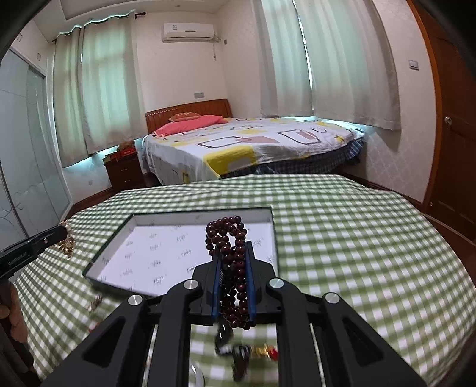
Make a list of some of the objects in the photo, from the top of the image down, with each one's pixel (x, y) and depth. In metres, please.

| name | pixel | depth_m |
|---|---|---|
| red pillow | [184, 116] | 2.110 |
| red pillow | [169, 129] | 1.992 |
| bed | [237, 147] | 0.709 |
| brown wooden nightstand | [124, 173] | 1.933 |
| white rectangular tray | [149, 254] | 0.312 |
| gold and red trinket | [270, 352] | 0.142 |

